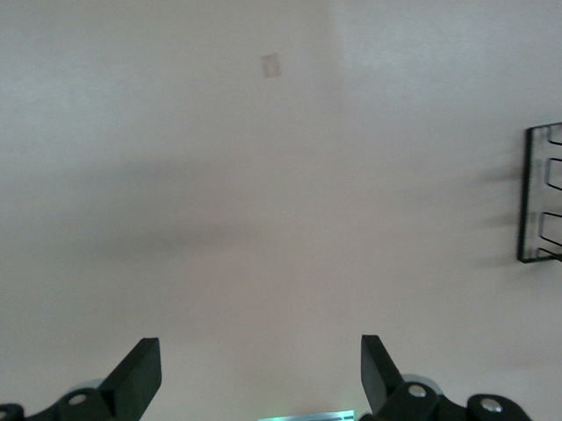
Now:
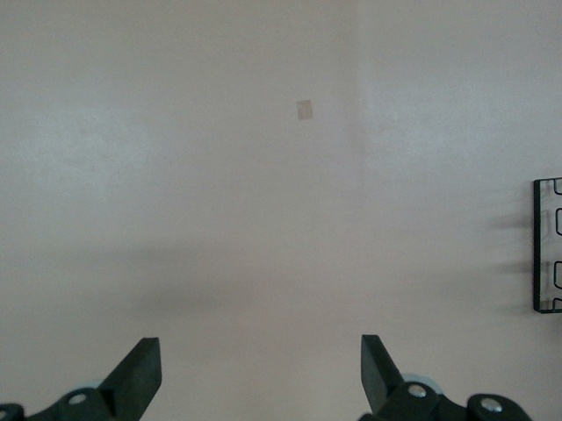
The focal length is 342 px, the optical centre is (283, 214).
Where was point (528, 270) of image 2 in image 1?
[514, 222]
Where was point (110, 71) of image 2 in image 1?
[32, 33]
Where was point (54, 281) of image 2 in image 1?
[27, 274]
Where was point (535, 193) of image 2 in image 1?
[527, 142]
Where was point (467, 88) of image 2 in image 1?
[458, 24]
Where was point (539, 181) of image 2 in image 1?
[532, 129]
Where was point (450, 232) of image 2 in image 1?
[436, 191]
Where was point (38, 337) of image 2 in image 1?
[24, 327]
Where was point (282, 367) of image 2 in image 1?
[271, 332]
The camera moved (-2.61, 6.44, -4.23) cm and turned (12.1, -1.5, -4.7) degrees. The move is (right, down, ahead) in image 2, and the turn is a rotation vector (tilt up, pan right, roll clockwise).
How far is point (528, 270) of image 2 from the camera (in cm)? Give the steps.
In image 1: (514, 222)
Lens distortion: small
With the camera's turn undone = (514, 222) rotated by (-12.1, 1.5, 4.7) degrees = (531, 317)
Shift in y = 317 - 270 = 47 px
Pixels from centre = 317 - 214 = 103 px
Depth = (focal length * move down - pixels from centre * move ahead) / shift = (342 * 6.44 - 103 * (-4.23)) / 47 = (2202.48 - (-435.69)) / 47 = 2638.17 / 47 = 56.1 cm
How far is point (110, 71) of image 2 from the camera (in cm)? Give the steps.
In image 1: (32, 33)
Lens distortion: small
With the camera's turn undone = (32, 33) rotated by (-12.1, 1.5, 4.7) degrees = (77, 102)
Shift in x = 77 - 110 = -33 px
Pixels from centre = 77 - 283 = -206 px
Depth = (focal length * move right - pixels from centre * move ahead) / shift = (342 * (-2.61) - (-206) * (-4.23)) / (-33) = (-892.62 - 871.38) / (-33) = -1764 / (-33) = 53.5 cm
